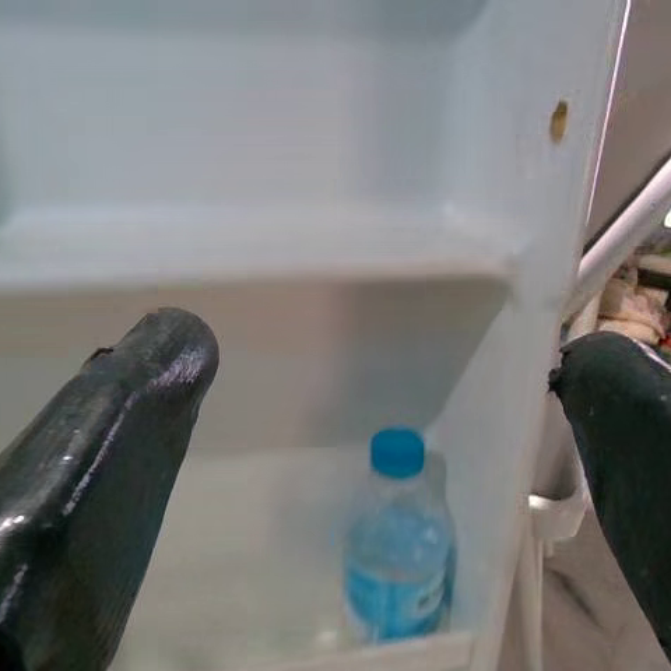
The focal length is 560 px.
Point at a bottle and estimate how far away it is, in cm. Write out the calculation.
Pixel: (401, 545)
Opposite edges: (399, 428), (399, 639)
Span in pixels = 639 - 428 = 211 px
True span ≈ 12.2 cm
Distance = focal length · true span / span in pixels = 560 · 12.2 / 211 = 32.4 cm
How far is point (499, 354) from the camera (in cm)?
28.0
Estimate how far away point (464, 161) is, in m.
0.279
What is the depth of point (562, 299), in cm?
23.7
